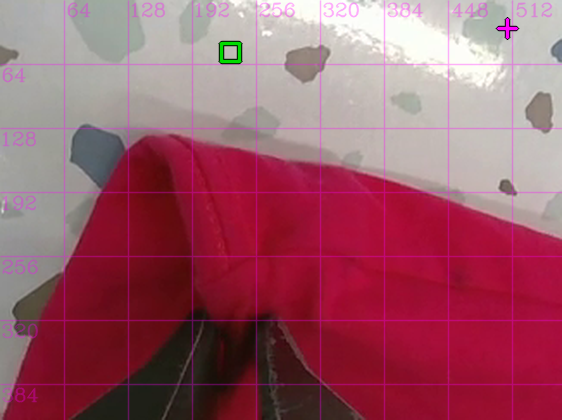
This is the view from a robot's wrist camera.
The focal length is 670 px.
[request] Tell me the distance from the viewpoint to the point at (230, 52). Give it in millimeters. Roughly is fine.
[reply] Somewhere near 155 mm.
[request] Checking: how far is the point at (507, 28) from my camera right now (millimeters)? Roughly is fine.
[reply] Approximately 171 mm.
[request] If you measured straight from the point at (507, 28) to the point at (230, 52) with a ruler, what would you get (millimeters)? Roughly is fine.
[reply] They're about 72 mm apart.
